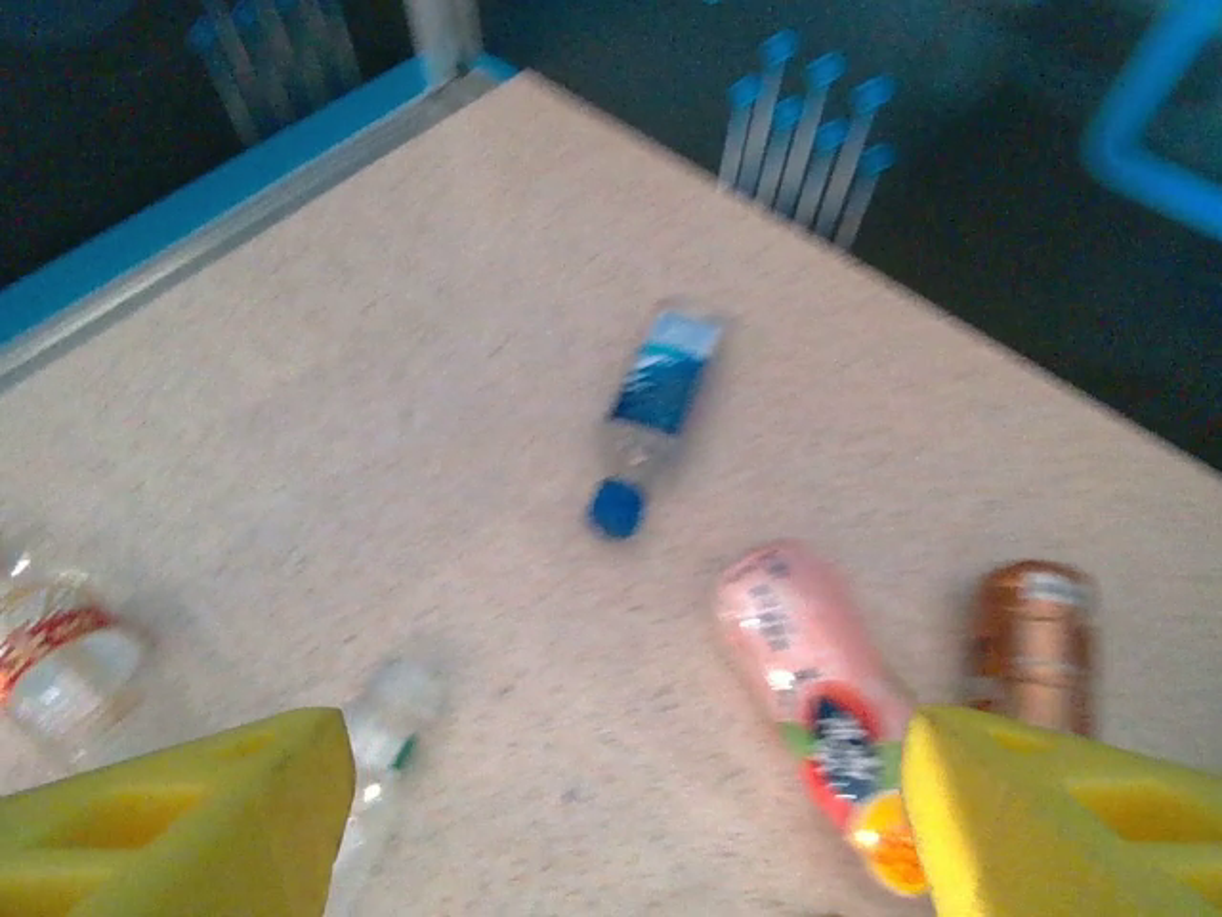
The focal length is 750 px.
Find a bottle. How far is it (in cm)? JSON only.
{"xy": [646, 419], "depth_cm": 43.0}
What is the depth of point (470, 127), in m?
0.65
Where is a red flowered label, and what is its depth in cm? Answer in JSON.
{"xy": [31, 640], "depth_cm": 35.2}
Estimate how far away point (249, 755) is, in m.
0.08
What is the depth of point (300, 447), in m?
0.48
